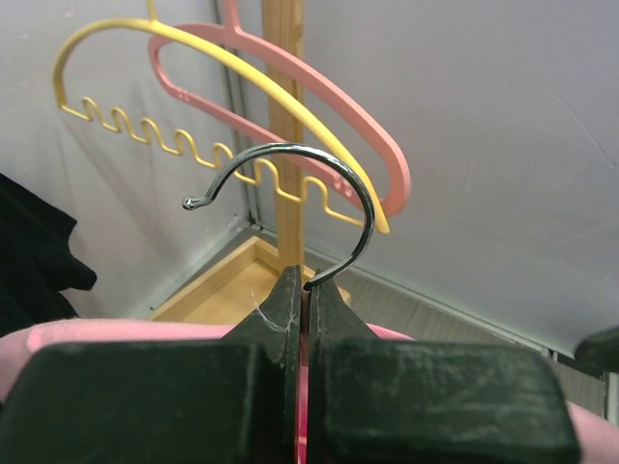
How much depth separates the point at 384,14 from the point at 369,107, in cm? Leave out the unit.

9

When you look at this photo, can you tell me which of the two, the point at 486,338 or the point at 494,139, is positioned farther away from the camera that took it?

point at 486,338

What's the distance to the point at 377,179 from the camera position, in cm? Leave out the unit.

67

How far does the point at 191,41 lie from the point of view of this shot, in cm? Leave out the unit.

27

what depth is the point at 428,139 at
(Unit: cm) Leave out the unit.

57

